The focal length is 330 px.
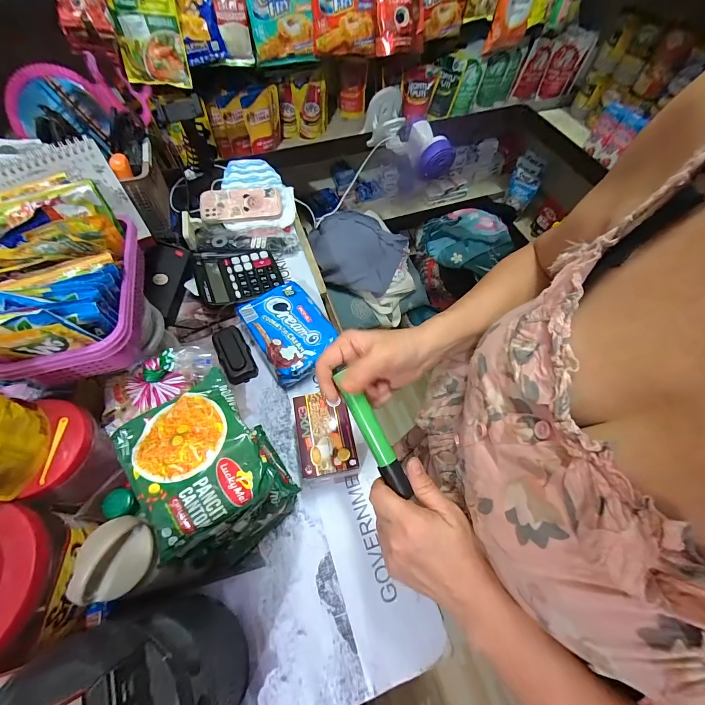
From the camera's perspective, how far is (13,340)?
0.29m

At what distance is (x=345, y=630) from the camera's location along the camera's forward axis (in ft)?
1.33

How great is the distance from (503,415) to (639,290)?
0.404 feet

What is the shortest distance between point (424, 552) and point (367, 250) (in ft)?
2.79

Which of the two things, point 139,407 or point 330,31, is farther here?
point 330,31

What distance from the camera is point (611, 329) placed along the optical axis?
0.685ft

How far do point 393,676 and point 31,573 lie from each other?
0.39 m

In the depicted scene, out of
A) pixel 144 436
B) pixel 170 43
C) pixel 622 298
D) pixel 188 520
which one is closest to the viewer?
pixel 622 298

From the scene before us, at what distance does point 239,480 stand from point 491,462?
0.743 feet

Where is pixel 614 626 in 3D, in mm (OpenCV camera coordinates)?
(142, 148, 179)

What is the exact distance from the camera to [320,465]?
411mm

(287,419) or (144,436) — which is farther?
(287,419)

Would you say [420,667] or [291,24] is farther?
[291,24]

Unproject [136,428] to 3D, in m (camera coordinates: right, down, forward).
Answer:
(-0.221, 0.078, 0.339)

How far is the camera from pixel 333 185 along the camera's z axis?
3.959ft

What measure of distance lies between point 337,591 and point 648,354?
425mm

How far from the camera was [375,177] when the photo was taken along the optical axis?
120.0 centimetres

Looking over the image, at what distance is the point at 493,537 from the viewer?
24.1 cm

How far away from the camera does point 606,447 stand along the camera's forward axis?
0.20 metres

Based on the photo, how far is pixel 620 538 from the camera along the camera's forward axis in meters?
0.17

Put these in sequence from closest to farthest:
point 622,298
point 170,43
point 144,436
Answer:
1. point 622,298
2. point 144,436
3. point 170,43

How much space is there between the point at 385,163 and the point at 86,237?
1033 mm

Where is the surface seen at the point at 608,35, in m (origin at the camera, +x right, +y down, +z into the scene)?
(0.684, -0.847, 0.886)
